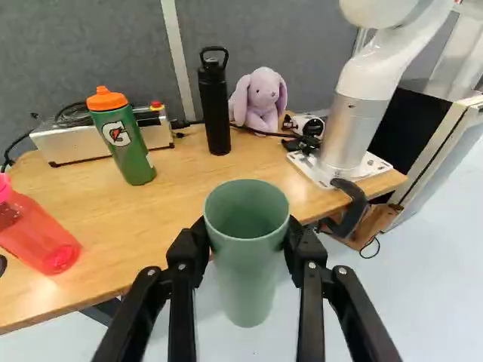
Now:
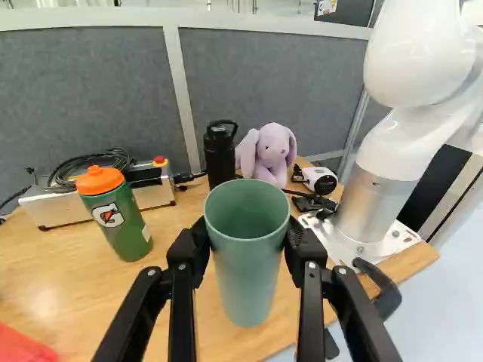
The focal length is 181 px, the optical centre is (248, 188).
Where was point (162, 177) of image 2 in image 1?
[160, 118]
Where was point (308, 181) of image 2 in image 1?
[297, 126]
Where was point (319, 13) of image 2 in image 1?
out of view
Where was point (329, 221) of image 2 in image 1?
[313, 155]
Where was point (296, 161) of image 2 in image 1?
[287, 112]
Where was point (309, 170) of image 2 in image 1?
[298, 117]
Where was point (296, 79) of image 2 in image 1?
[288, 28]
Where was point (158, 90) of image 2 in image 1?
[151, 35]
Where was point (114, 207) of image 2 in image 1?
[121, 126]
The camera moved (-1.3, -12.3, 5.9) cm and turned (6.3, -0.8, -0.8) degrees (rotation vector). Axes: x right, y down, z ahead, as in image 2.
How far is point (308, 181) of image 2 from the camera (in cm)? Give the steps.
Match in image 1: (297, 126)
Lens distortion: small
With the camera's turn undone = (297, 126) rotated by (-6.3, 0.8, 0.8) degrees = (299, 148)
Shift in y = 148 - 181 = -33 px
Pixels from centre = 148 - 188 = -40 px
Depth = (focal length * move down - pixels from centre * move ahead) / shift = (181 * (-12.3) - (-40) * 5.9) / (-33) = (-2226.3 - (-236)) / (-33) = -1990.3 / (-33) = 60.3 cm
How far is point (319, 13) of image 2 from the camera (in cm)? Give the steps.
Match in image 1: out of view, so can't triangulate
Depth ~ 107.0 cm
